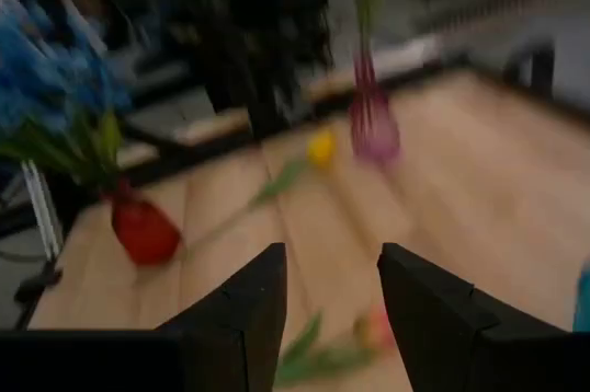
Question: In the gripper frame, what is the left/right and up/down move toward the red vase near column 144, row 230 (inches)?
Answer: Go 7.9 inches to the left and 5.1 inches down.

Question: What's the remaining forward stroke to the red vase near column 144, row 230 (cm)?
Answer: Estimated 28.5 centimetres.

